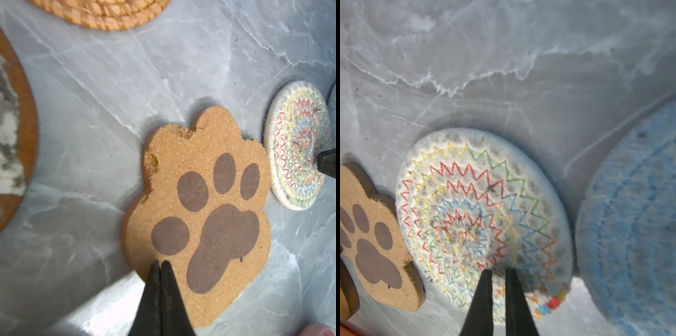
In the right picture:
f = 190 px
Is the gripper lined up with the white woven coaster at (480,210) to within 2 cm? No
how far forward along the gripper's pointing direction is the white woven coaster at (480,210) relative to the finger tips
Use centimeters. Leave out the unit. 1.0
